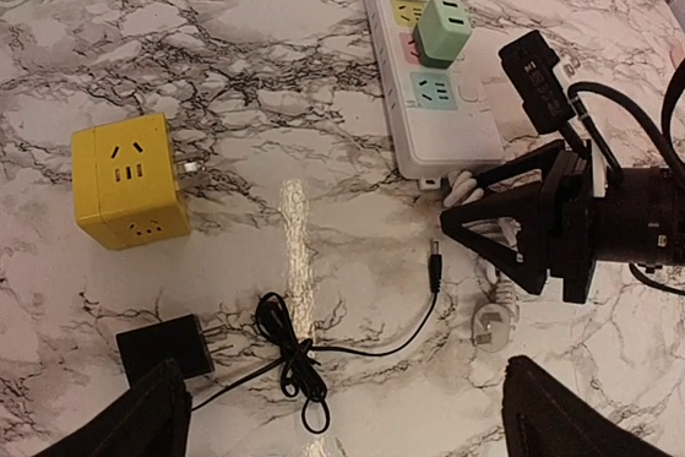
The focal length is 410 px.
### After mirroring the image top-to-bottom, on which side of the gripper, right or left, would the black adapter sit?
left

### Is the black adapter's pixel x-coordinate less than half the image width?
yes

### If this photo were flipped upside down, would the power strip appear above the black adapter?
no

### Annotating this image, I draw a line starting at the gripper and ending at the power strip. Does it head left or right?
right

